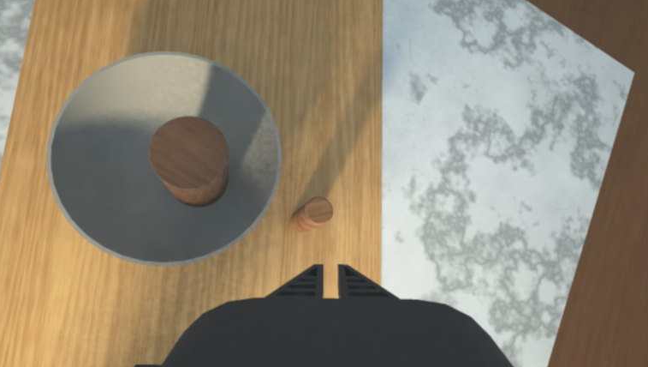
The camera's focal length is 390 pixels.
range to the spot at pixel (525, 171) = 45.0 cm
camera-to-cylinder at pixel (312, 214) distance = 29.8 cm
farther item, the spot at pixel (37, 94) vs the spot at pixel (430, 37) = The spot at pixel (430, 37)
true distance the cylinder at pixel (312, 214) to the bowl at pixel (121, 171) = 17.8 cm
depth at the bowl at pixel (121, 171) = 34.1 cm
